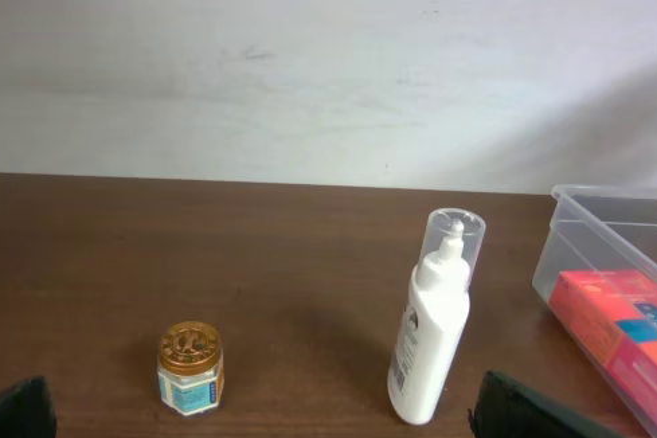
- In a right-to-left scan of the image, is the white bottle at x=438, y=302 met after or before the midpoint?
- before
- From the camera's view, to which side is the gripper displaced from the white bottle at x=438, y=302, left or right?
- left
